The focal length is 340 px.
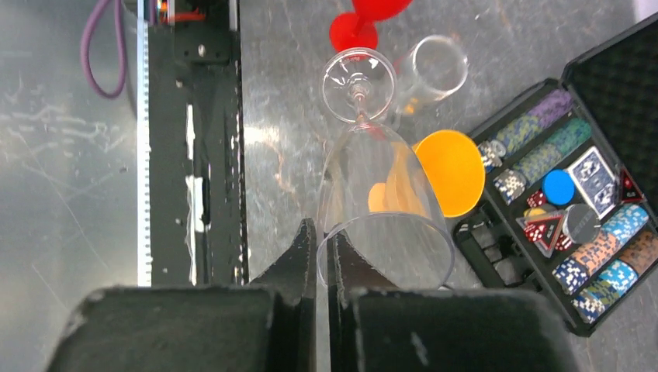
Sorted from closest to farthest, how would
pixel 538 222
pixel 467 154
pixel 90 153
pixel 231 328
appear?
pixel 231 328
pixel 467 154
pixel 90 153
pixel 538 222

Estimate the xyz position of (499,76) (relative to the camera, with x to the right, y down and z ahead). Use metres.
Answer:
(0.279, -0.180, 0.540)

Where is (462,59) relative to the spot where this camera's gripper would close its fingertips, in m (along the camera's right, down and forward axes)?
(0.133, -0.141, 0.176)

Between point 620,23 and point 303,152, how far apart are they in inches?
24.56

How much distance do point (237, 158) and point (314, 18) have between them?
0.237 metres

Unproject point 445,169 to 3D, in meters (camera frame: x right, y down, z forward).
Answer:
(0.125, -0.019, 0.355)

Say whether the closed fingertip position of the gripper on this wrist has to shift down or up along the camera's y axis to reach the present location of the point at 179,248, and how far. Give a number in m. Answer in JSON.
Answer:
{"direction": "down", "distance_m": 0.061}

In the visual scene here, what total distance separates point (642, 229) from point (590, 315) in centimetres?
16.7

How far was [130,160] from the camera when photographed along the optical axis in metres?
0.423

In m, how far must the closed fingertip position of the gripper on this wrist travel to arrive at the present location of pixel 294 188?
0.317

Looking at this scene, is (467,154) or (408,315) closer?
(408,315)

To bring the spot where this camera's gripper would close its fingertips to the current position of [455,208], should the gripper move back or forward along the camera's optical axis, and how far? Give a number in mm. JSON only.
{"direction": "forward", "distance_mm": 185}

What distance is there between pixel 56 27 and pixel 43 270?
0.303 meters

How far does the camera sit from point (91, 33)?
1.403ft

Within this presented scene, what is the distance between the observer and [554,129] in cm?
48.4

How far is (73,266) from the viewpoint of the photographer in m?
0.402

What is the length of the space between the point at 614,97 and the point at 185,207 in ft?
2.040

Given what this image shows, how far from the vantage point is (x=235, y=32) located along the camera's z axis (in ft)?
1.525

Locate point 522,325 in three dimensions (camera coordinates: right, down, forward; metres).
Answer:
(0.019, 0.013, 0.032)

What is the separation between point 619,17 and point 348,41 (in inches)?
20.28

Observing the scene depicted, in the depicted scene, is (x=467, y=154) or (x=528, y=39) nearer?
(x=467, y=154)

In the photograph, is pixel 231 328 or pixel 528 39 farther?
pixel 528 39

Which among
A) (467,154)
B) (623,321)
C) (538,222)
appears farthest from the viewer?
(623,321)

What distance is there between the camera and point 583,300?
1.526 ft

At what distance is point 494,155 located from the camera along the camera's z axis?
46.4 centimetres

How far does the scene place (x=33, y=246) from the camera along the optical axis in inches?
15.57

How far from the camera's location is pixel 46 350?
0.389 meters
